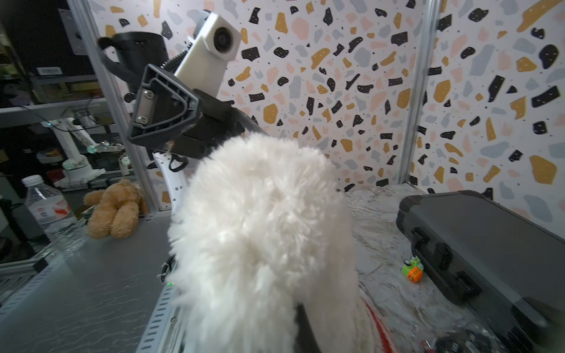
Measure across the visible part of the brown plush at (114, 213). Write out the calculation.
Real size ≈ 17.7 cm
Opposite edges: (105, 189), (124, 237)
Size in the image = √((124 − 105)² + (237 − 189)²) = 52 px
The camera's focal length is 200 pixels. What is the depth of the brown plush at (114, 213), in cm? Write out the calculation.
Distance from the camera = focal length × real size ÷ size in the image = 200 × 17.7 ÷ 52 = 68.1 cm
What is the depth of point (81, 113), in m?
0.759
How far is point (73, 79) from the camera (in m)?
0.677
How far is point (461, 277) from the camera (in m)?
0.362
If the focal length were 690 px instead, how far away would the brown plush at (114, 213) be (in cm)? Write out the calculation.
Distance from the camera = focal length × real size ÷ size in the image = 690 × 17.7 ÷ 52 = 234.9 cm
